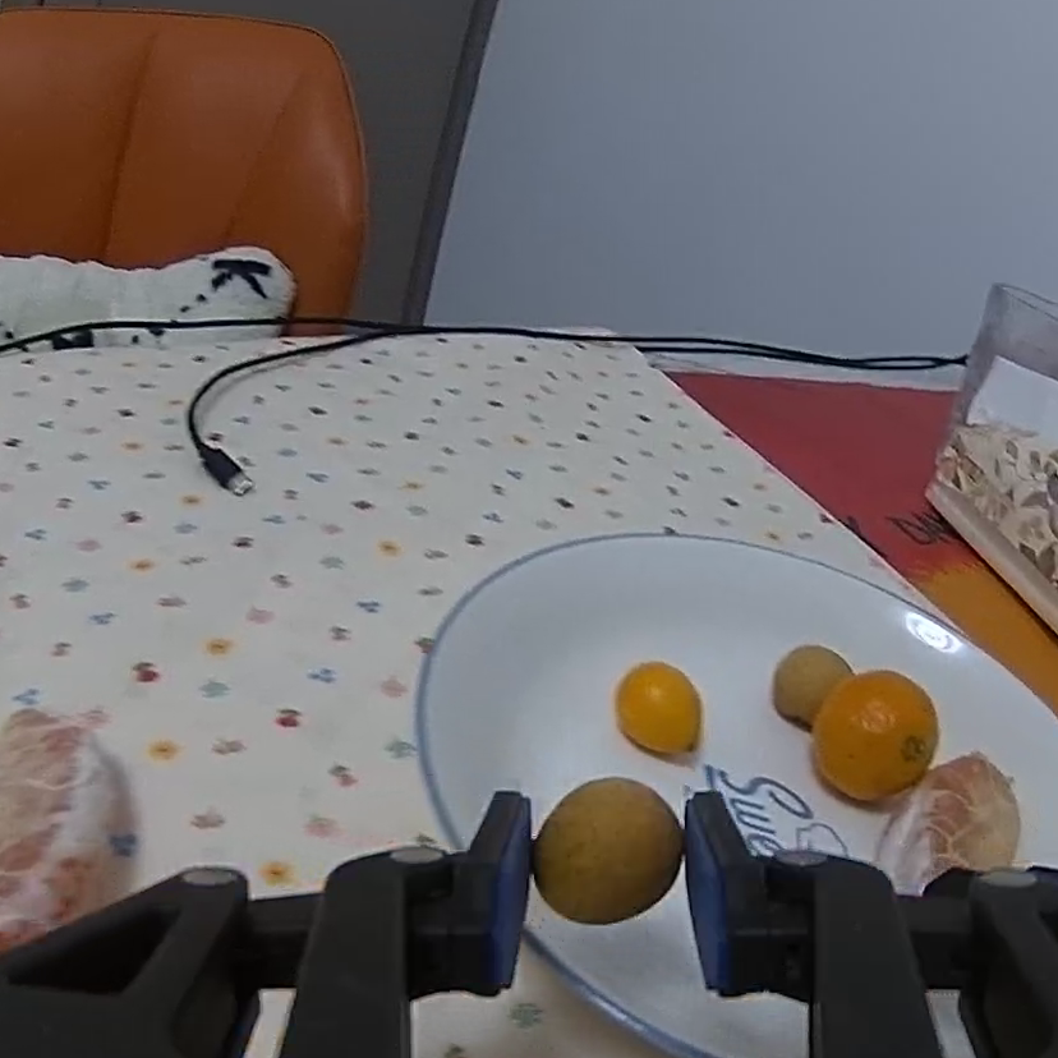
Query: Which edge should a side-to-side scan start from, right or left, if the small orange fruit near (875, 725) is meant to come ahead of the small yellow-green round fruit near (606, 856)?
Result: right
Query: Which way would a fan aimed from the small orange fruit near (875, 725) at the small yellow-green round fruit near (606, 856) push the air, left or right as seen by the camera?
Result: left
